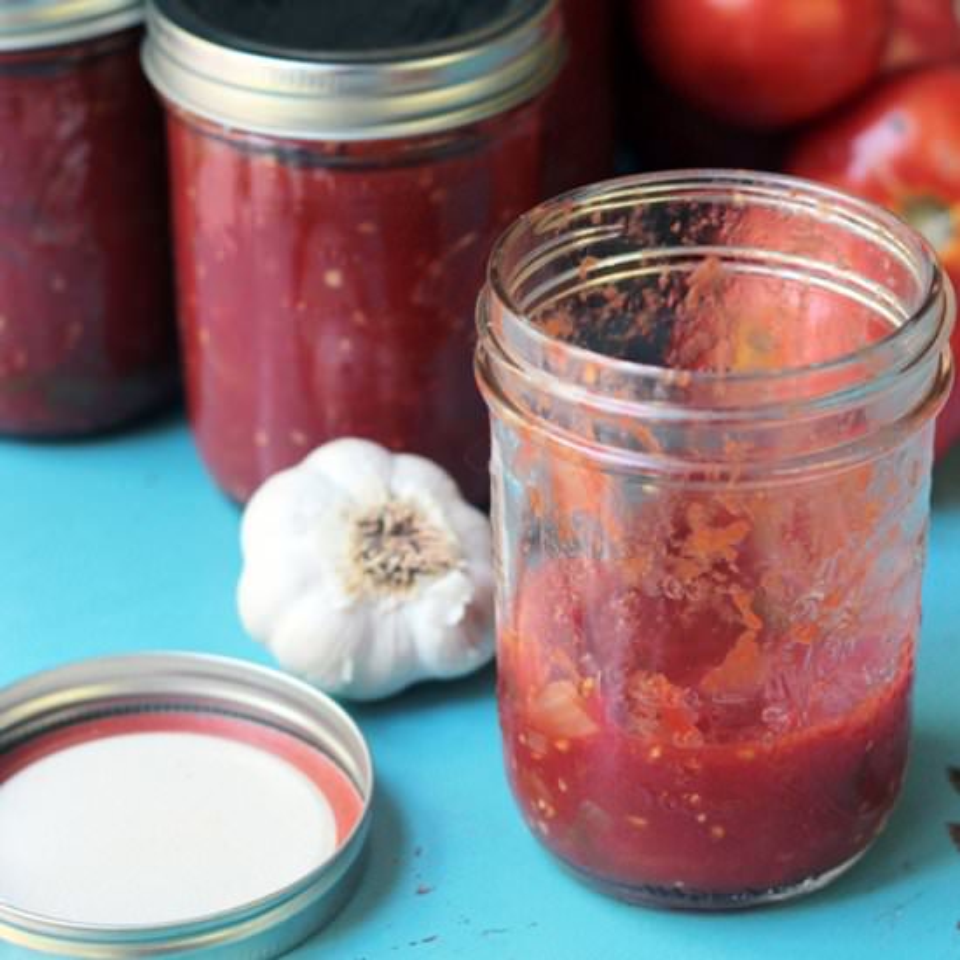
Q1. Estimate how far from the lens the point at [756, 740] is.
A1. The depth is 546mm.

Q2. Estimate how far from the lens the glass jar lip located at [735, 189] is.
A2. The depth is 580mm.

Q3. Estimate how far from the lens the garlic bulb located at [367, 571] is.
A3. The depth is 614mm.

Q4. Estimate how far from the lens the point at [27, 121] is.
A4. The depth is 672mm.

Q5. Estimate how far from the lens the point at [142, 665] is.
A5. The depth is 617mm.

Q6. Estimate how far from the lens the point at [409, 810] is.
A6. The depth is 599mm.

